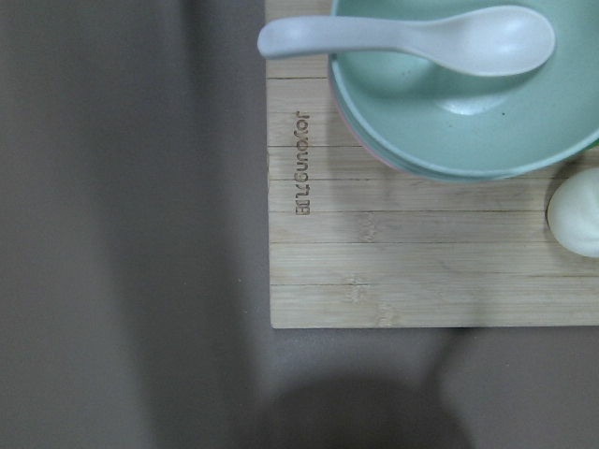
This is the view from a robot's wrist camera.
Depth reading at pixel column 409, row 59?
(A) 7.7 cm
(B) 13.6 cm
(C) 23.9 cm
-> C
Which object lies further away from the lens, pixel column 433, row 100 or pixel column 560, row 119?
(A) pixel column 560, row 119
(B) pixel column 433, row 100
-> B
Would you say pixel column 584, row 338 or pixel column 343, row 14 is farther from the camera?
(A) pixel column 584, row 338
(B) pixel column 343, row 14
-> A
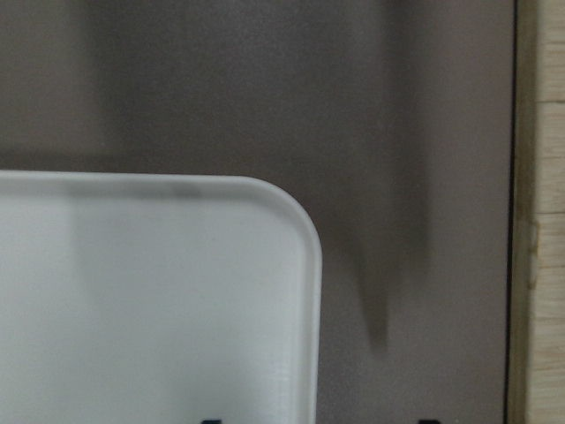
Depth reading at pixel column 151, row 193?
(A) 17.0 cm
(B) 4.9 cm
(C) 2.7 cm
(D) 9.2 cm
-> A
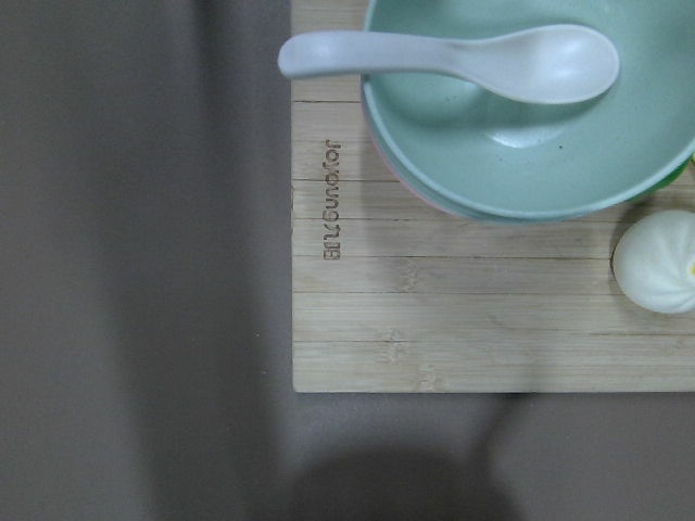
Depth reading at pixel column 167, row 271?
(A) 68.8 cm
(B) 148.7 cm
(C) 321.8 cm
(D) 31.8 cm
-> D
